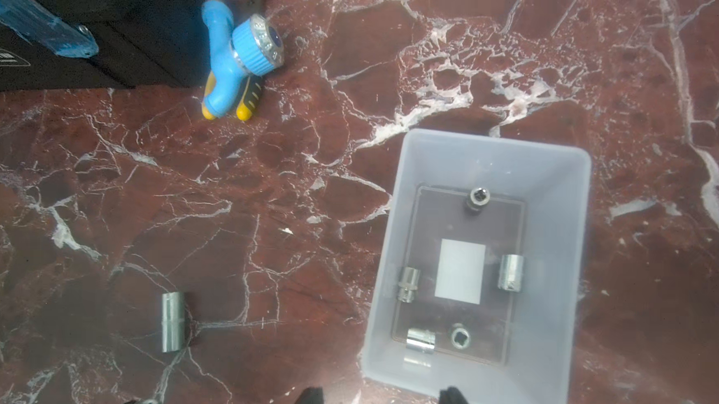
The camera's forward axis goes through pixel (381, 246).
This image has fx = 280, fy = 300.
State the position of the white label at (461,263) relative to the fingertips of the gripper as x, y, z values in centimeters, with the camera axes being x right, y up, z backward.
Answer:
(6.8, 3.6, -13.5)
